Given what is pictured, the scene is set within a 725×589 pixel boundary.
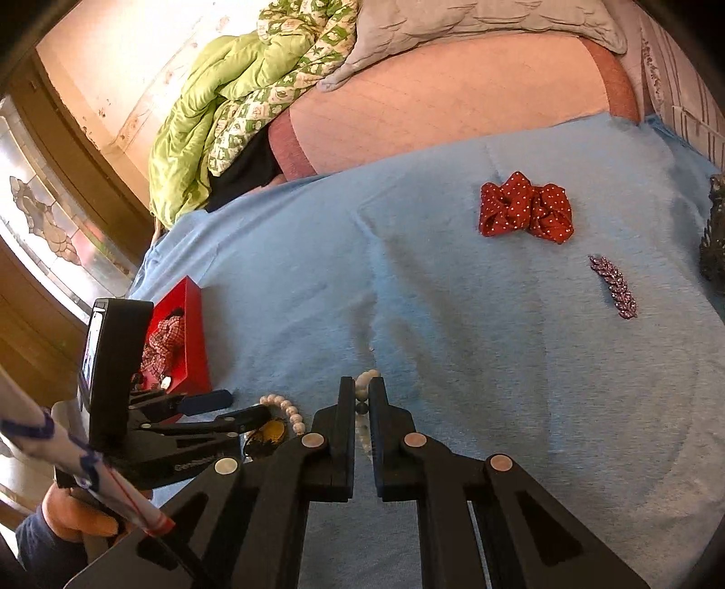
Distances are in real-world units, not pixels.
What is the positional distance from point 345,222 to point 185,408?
28.2cm

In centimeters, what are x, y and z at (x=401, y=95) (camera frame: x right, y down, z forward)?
(7.8, -38.1, 37.6)

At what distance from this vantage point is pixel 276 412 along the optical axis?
0.212m

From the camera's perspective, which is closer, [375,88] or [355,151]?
[375,88]

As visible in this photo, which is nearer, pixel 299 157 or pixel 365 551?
pixel 365 551

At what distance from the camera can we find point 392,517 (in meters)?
0.130

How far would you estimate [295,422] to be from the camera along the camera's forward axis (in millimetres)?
193

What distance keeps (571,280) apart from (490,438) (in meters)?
0.134

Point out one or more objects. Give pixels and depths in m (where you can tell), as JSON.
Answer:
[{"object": "purple hair clip", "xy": [613, 287]}, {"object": "tray", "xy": [195, 326], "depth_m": 0.326}, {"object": "red dotted scrunchie", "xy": [526, 210], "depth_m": 0.187}, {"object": "green quilt", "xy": [218, 113], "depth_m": 0.518}]

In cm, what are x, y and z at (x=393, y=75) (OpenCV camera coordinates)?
(6.5, -42.1, 35.7)

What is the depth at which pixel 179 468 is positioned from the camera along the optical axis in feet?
0.369

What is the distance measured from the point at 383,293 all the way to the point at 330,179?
1.114ft

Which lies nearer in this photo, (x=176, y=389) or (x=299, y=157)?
(x=176, y=389)

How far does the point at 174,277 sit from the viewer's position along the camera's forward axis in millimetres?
495

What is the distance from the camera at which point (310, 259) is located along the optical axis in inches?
12.86

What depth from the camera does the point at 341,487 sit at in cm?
6.2

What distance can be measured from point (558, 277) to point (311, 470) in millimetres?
211

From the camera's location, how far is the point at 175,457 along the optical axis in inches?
4.42
